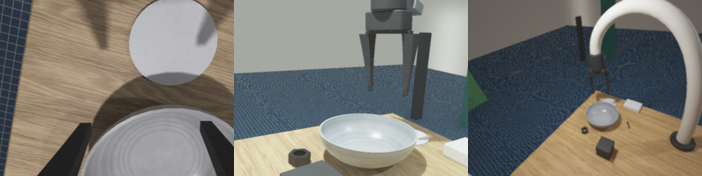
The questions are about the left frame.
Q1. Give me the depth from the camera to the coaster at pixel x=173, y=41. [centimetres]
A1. About 24.8 centimetres

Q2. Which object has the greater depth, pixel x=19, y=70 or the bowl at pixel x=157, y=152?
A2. Pixel x=19, y=70

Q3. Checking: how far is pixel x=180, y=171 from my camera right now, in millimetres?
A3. About 301 millimetres

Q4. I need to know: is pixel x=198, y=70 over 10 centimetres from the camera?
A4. Yes

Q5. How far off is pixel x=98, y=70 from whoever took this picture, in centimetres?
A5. About 26.4 centimetres

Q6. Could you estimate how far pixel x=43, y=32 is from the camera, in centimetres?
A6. About 25.2 centimetres

